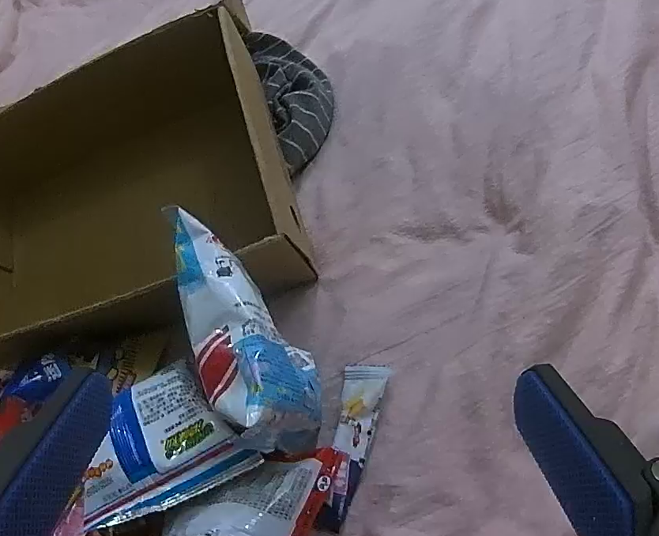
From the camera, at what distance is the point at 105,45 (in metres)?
0.691

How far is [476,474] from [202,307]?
14.5 centimetres

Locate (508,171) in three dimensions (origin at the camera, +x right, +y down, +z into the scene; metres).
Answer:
(0.122, -0.064, 0.312)

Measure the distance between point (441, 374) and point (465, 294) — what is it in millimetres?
54

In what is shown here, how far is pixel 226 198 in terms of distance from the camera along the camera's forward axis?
0.362 metres

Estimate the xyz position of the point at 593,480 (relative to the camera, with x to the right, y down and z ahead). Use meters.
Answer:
(0.047, 0.039, 0.072)

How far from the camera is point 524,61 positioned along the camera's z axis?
1.190 feet

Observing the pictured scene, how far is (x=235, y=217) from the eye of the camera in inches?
13.96

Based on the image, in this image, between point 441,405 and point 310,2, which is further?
point 310,2

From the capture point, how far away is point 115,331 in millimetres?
300

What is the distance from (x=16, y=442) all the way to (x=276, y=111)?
0.345m

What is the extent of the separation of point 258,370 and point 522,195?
21.3cm

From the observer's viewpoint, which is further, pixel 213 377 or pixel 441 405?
pixel 441 405

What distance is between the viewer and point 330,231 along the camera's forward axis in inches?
13.32

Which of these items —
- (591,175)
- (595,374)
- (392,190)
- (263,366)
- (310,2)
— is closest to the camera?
(263,366)

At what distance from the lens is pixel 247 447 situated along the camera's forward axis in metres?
0.208

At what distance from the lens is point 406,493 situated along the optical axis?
0.687ft

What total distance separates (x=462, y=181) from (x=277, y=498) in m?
0.235

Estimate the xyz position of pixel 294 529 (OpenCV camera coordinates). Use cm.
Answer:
(-1.4, 11.4, 19.0)

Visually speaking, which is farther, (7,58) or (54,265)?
(7,58)

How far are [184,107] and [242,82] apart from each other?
0.122 meters

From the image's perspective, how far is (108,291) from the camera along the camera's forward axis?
0.354m

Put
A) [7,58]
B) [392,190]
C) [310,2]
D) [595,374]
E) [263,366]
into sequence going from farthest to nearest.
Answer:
[7,58] > [310,2] > [392,190] > [595,374] > [263,366]
